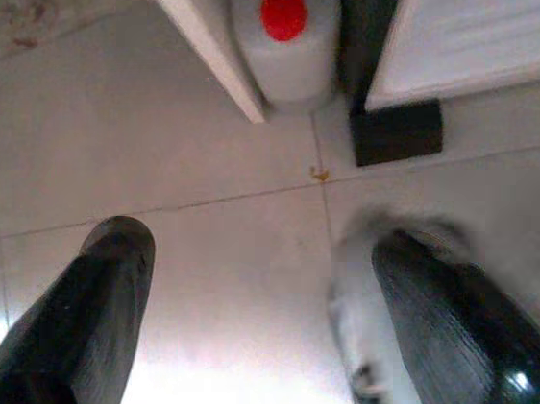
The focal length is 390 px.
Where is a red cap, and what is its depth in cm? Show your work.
Position in the image: (284, 37)
Edges: (260, 13), (306, 13)
Size in the image = 306 - 260 = 46 px
Real size ≈ 3.9 cm
Depth = focal length · real size / size in the image = 390 · 3.9 / 46 = 33.1 cm
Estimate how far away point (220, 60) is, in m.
0.360
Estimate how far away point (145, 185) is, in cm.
62.6
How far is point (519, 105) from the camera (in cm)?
49.8
